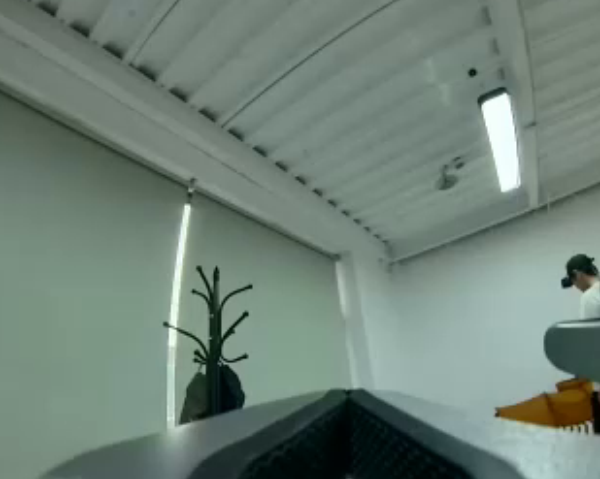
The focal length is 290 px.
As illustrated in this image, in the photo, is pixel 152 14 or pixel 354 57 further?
pixel 354 57

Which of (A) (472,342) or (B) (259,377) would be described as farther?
(A) (472,342)

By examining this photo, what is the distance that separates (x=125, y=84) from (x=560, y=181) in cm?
407.4

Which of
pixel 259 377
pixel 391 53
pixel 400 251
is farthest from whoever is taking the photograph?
pixel 400 251

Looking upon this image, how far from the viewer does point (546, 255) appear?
2.591 m

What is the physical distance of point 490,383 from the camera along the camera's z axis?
2.558 m

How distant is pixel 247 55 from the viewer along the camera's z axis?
1.525 metres

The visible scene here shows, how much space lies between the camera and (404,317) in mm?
3450

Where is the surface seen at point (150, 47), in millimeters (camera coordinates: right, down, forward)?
(-873, -1083, 1428)

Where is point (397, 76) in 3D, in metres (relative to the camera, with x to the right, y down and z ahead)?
(0.596, -1.044, 1.648)

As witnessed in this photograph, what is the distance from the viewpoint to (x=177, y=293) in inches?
64.41

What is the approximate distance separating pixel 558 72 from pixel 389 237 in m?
2.529

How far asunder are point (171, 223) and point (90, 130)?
740 millimetres

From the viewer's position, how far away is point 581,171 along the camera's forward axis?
93.45 inches

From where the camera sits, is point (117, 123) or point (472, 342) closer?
point (117, 123)

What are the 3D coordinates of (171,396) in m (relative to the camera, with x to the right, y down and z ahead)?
(-0.677, 0.807, 1.371)

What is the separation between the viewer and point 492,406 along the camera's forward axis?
245.6 centimetres

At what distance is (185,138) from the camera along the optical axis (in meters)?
1.824

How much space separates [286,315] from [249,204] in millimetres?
901

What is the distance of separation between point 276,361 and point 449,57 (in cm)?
232.8

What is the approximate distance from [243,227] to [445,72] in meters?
1.803

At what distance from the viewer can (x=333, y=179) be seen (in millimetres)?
2538

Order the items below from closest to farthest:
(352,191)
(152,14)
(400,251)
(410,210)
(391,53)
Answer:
1. (152,14)
2. (391,53)
3. (352,191)
4. (410,210)
5. (400,251)
